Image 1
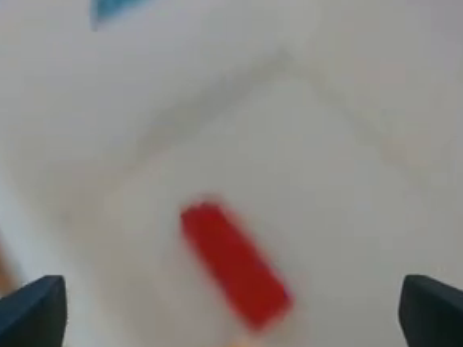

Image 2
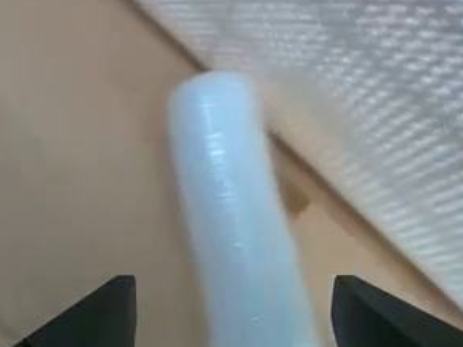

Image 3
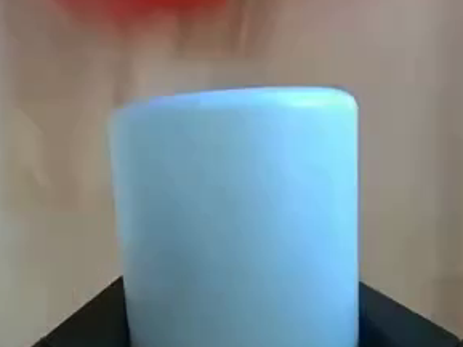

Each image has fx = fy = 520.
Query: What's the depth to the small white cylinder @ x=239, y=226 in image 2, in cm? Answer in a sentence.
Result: I'd say 13.2 cm.
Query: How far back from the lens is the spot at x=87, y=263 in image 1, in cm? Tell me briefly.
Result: Roughly 41.9 cm.
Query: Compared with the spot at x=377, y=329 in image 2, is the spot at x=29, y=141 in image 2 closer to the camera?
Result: no
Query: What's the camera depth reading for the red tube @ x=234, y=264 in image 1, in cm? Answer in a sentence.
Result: I'd say 40.2 cm.
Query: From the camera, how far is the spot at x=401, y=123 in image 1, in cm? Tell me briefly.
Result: Depth: 43.5 cm.
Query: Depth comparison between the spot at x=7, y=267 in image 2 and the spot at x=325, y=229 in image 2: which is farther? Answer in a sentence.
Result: The spot at x=325, y=229 in image 2 sits farther back.
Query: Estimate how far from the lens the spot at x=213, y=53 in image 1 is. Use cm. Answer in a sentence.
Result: That's 41.7 cm.
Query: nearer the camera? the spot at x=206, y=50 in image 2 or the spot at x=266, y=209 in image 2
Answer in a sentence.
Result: The spot at x=266, y=209 in image 2 is closer.
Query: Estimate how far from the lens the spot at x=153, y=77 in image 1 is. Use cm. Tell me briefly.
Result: Maybe 38.8 cm.
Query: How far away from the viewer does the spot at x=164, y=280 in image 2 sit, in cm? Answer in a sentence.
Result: That's 13.3 cm.
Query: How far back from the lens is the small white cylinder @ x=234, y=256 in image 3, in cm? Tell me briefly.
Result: Roughly 7.0 cm from the viewpoint.
